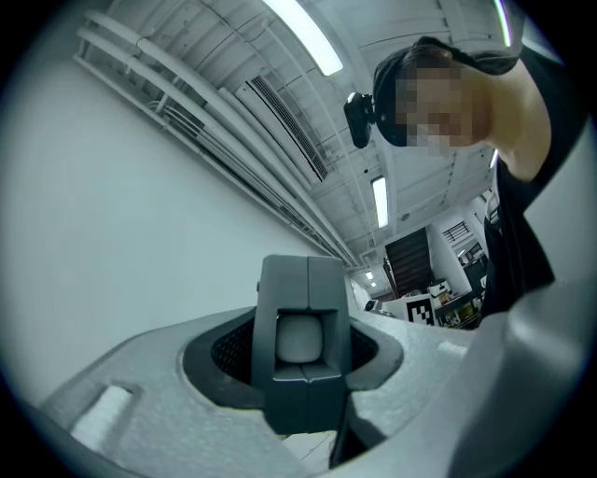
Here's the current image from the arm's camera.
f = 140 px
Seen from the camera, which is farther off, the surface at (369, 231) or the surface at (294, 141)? My answer is the surface at (369, 231).
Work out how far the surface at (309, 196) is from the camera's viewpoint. 1.66 m, roughly.
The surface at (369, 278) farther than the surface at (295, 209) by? 2.74 m, approximately.
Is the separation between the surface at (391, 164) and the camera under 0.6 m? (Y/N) N
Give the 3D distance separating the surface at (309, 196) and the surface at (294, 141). I get 0.65 m.
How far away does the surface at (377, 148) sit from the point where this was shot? Close to 1.51 m.
